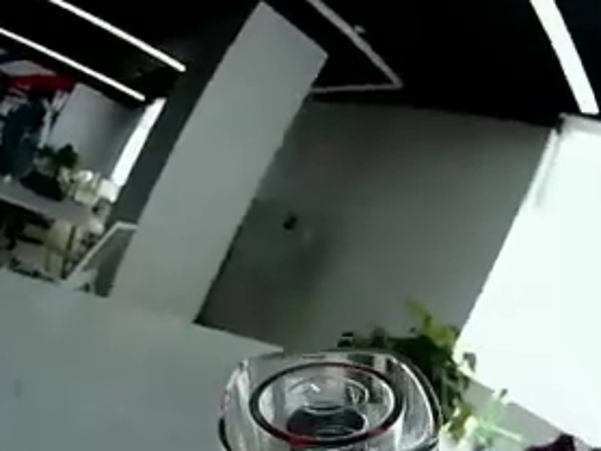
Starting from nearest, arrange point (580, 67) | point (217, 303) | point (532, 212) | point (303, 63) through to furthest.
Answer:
1. point (580, 67)
2. point (532, 212)
3. point (303, 63)
4. point (217, 303)

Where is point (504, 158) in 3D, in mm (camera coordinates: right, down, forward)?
(1343, -495, 2847)

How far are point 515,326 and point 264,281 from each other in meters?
2.08

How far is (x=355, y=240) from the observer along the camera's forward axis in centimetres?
336.3

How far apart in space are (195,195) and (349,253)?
1.18 meters

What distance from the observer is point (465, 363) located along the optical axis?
3.909 feet

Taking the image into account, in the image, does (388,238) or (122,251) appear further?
(388,238)

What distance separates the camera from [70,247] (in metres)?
3.35

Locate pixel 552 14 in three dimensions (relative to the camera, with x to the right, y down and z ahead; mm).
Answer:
(1114, -1047, 1738)

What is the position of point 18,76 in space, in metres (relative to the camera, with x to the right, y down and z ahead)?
(-3.350, -1.965, 4.579)

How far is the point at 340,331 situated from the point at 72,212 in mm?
1994

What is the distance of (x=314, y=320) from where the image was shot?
332.7 centimetres

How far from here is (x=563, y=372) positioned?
2.12 metres

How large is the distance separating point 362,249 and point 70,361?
2.73m

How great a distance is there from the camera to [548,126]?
2.72 meters

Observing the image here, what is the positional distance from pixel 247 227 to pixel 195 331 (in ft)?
9.41

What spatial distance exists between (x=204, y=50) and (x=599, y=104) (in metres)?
2.74

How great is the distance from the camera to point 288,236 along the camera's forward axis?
12.502ft

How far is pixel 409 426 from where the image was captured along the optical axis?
81 millimetres

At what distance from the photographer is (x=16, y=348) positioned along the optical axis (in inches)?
25.64

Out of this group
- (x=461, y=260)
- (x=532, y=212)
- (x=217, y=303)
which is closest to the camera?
(x=532, y=212)

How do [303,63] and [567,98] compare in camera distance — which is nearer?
[567,98]

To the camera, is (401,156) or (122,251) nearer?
(122,251)
